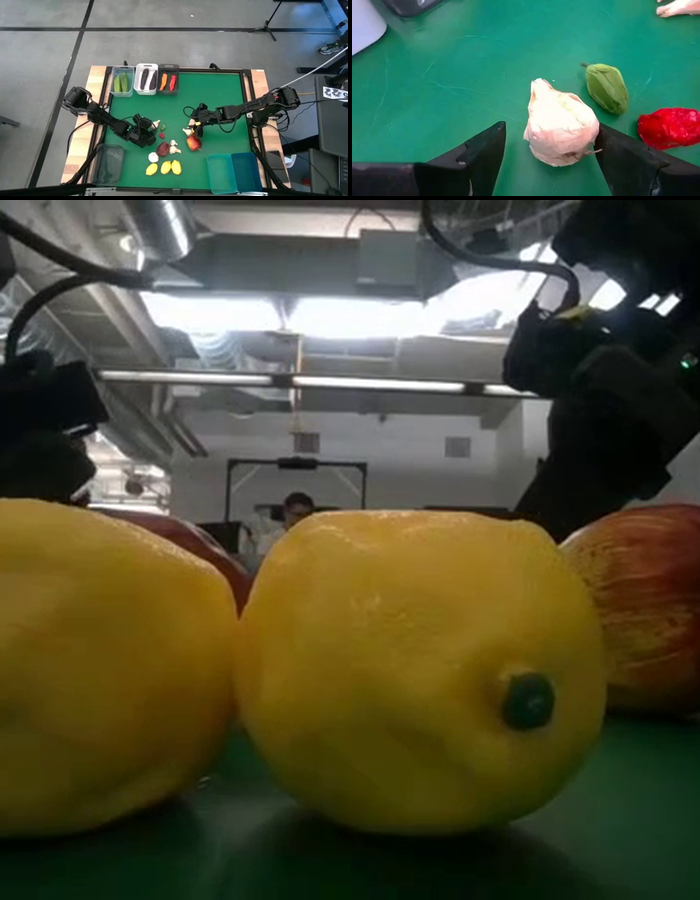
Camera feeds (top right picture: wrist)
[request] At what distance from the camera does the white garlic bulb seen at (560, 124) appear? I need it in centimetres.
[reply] 8.5 cm.
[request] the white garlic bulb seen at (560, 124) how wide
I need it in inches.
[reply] 1.4 in.
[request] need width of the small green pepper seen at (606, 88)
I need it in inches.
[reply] 1.0 in.
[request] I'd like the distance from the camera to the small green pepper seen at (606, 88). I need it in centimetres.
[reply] 11.8 cm.
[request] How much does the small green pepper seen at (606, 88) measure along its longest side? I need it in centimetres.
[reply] 3.6 cm.
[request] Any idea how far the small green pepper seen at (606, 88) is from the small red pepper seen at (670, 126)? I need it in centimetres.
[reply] 4.1 cm.
